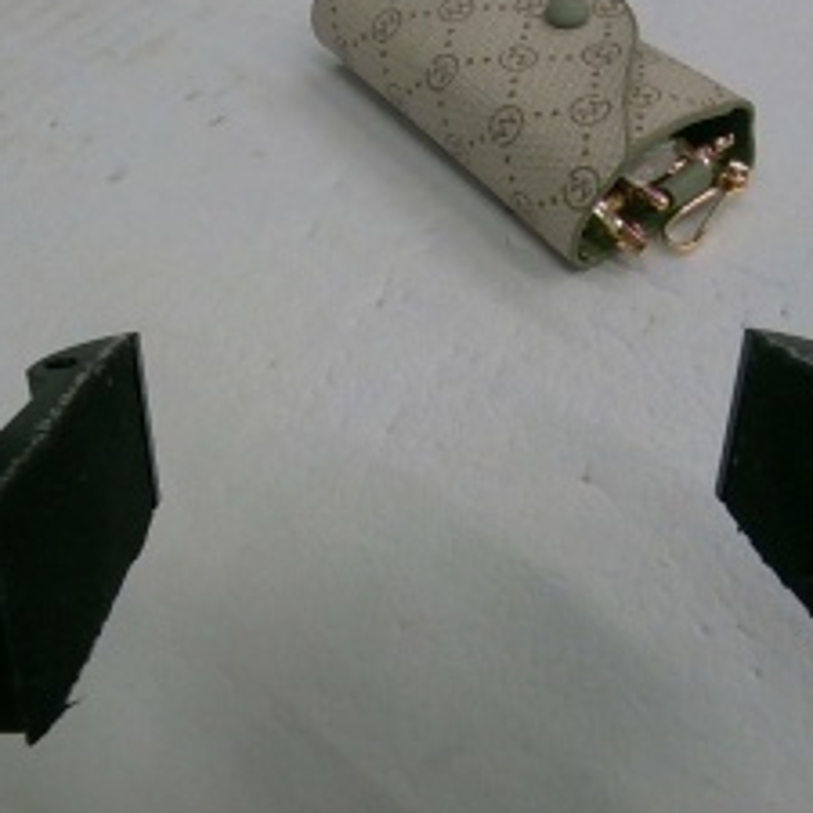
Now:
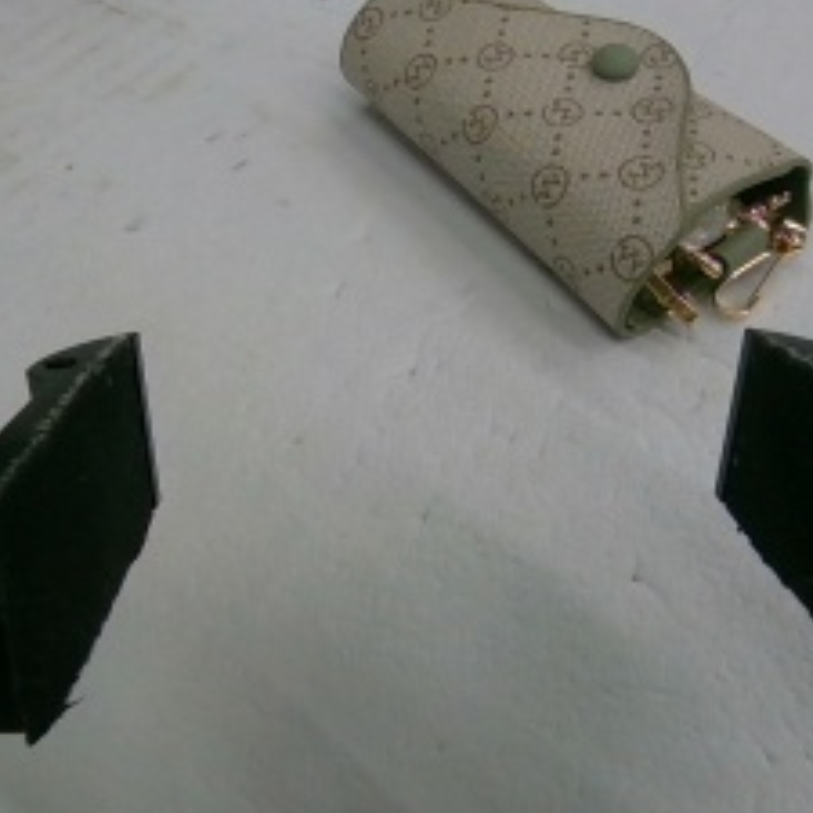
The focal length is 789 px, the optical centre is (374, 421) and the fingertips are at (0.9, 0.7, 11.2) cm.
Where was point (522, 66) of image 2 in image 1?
[481, 17]
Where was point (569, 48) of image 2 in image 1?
[524, 0]
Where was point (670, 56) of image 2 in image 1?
[619, 5]
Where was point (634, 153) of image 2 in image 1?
[584, 92]
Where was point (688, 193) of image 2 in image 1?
[634, 128]
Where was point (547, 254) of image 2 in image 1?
[505, 192]
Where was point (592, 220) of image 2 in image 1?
[545, 154]
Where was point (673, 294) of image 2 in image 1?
[623, 225]
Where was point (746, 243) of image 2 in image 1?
[690, 178]
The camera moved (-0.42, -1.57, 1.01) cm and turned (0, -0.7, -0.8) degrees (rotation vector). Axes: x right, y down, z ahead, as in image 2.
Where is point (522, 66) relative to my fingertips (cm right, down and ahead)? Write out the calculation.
In image 1: (481, 17)
Lens distortion: small
Corrected for the turn = (481, 17) rotated by (0, 0.7, 0.8) degrees = (496, 18)
Parallax in y = 18 - 66 = -48 px
Pixels from centre = 18 - 421 = -403 px
Depth = (focal length × move down - pixels from centre × move ahead) / parallax = (789 × (-1.57) - (-403) × 1.01) / (-48) = (-1238.73 - (-407.03)) / (-48) = -831.7 / (-48) = 17.3 cm
Right of the camera = (x - centre x) × depth / focal length = (522 - 374) × 17.3 / 789 = 3.2 cm
Down from the camera = (y - centre y) × depth / focal length = (66 - 421) × 17.3 / 789 = -7.8 cm
From the fingertips = (right, down, depth) - fingertips = (3.2, -7.8, 17.3) - (0.9, 0.7, 11.2) = (2.3, -8.5, 6.1) cm
Between the fingers? no
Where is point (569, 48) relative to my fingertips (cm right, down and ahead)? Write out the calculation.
In image 1: (524, 0)
Lens distortion: small
Corrected for the turn = (524, 0) rotated by (0, 0.7, 0.8) degrees = (540, 1)
Parallax in y = 1 - 48 = -47 px
Pixels from centre = 1 - 421 = -420 px
Depth = (focal length × move down - pixels from centre × move ahead) / parallax = (789 × (-1.57) - (-420) × 1.01) / (-47) = (-1238.73 - (-424.2)) / (-47) = -814.53 / (-47) = 17.3 cm
Right of the camera = (x - centre x) × depth / focal length = (569 - 374) × 17.3 / 789 = 4.3 cm
Down from the camera = (y - centre y) × depth / focal length = (48 - 421) × 17.3 / 789 = -8.2 cm
From the fingertips = (right, down, depth) - fingertips = (4.3, -8.2, 17.3) - (0.9, 0.7, 11.2) = (3.4, -8.9, 6.1) cm
Between the fingers? no
